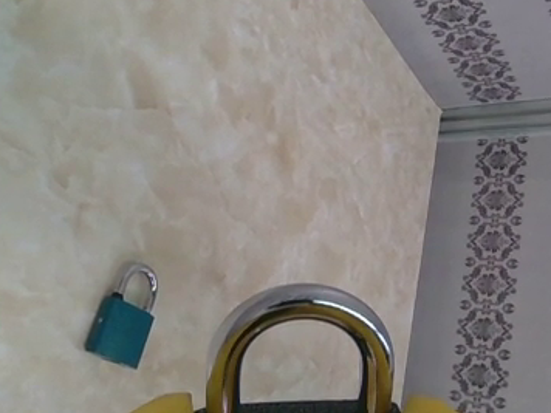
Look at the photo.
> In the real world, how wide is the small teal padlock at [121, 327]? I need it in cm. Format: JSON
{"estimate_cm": 3.5}
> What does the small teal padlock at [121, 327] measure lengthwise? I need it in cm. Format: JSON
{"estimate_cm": 6.1}
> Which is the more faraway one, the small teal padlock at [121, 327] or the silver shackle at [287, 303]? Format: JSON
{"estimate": "small teal padlock"}
